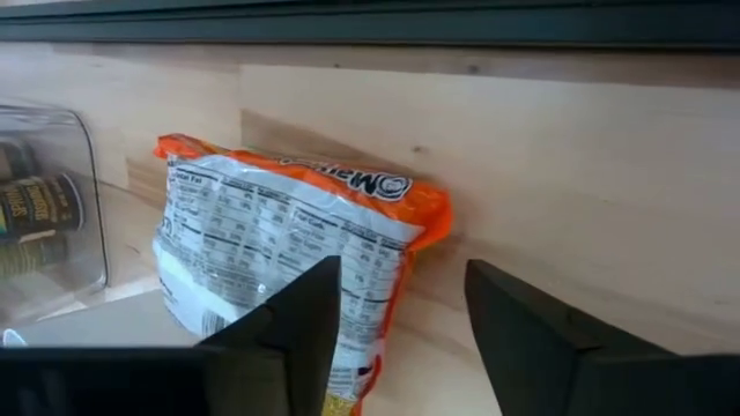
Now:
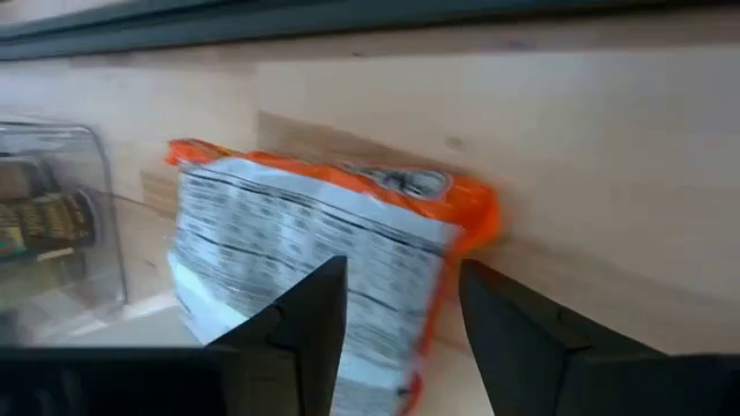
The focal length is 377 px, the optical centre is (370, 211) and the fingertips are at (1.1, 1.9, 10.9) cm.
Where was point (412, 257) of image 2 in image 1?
[375, 251]
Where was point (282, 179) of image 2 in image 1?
[262, 177]
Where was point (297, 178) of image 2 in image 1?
[276, 177]
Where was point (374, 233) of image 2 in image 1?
[342, 229]
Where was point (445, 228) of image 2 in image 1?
[405, 227]
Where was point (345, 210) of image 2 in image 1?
[317, 208]
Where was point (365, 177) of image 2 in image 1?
[338, 179]
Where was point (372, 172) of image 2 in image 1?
[345, 175]
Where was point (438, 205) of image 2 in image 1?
[401, 207]
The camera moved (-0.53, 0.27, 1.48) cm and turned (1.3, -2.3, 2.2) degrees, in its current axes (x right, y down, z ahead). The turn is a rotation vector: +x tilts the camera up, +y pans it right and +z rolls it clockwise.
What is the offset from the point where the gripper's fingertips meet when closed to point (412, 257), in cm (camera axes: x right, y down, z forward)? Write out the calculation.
Same point in image 1: (375, 251)
Lens distortion: small
Without the rotation = (375, 251) rotated by (-1.3, 2.3, -2.2) degrees = (392, 259)
Parallax in x = 392 - 412 = -20 px
Pixels from centre = 392 - 370 = 22 px
Depth = (focal length · move right - pixels from centre · move ahead) / parallax = (377 · (-0.53) - 22 · 1.48) / (-20) = (-199.81 - 32.56) / (-20) = -232.37 / (-20) = 11.6 cm
Right of the camera = (x - centre x) · depth / focal length = (412 - 370) · 11.6 / 377 = 1.3 cm
Down from the camera = (y - centre y) · depth / focal length = (257 - 211) · 11.6 / 377 = 1.4 cm
From the fingertips = (right, down, depth) - fingertips = (1.3, 1.4, 11.6) - (1.1, 1.9, 10.9) = (0.2, -0.5, 0.7) cm
Between the fingers? maybe
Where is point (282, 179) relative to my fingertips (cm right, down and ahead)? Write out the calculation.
Same point in image 1: (262, 177)
Lens distortion: small
Without the rotation = (262, 177) rotated by (-1.3, 2.3, -2.2) degrees = (277, 190)
Parallax in y = 190 - 179 = 11 px
Pixels from centre = 190 - 211 = -21 px
Depth = (focal length · move down - pixels from centre · move ahead) / parallax = (377 · 0.27 - (-21) · 1.48) / 11 = (101.79 - (-31.08)) / 11 = 132.87 / 11 = 12.1 cm
Right of the camera = (x - centre x) · depth / focal length = (282 - 370) · 12.1 / 377 = -2.8 cm
Down from the camera = (y - centre y) · depth / focal length = (179 - 211) · 12.1 / 377 = -1.0 cm
From the fingertips = (right, down, depth) - fingertips = (-2.8, -1.0, 12.1) - (1.1, 1.9, 10.9) = (-3.9, -2.9, 1.2) cm
Between the fingers? no
